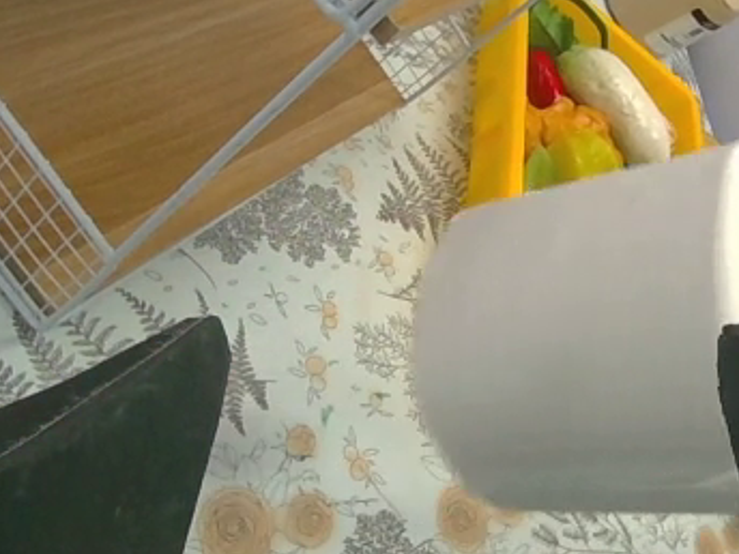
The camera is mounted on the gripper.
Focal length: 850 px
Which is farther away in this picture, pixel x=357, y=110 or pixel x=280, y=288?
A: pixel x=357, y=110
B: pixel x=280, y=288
A
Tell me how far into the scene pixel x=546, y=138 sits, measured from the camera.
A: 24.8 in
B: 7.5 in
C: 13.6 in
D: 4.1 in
A
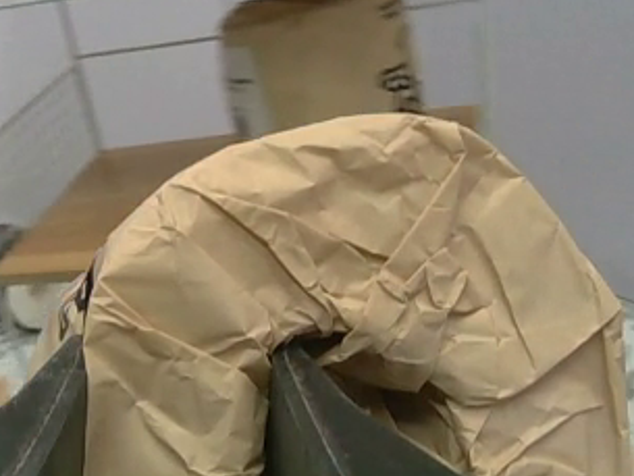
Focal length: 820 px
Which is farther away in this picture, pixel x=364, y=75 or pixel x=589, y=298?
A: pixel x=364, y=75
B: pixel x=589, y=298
A
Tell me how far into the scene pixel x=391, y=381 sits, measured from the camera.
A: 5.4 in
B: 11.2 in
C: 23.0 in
A
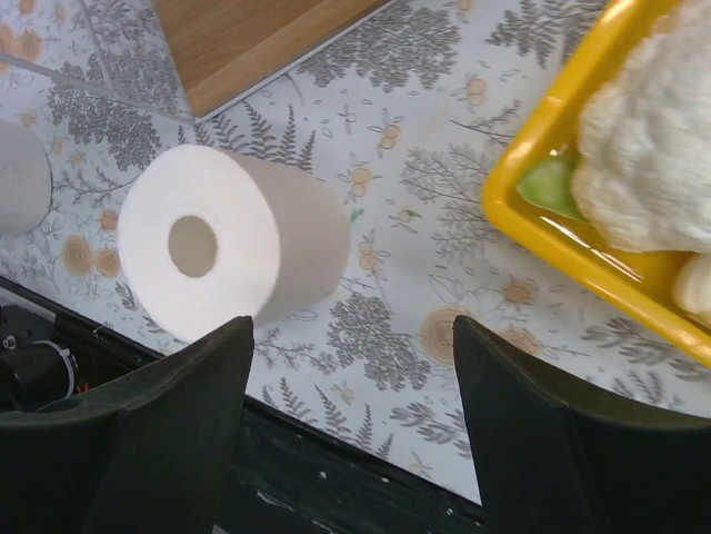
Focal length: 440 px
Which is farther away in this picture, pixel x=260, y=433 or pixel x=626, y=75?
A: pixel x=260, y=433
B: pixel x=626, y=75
A
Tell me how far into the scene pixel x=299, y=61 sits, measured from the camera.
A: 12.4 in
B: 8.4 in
A
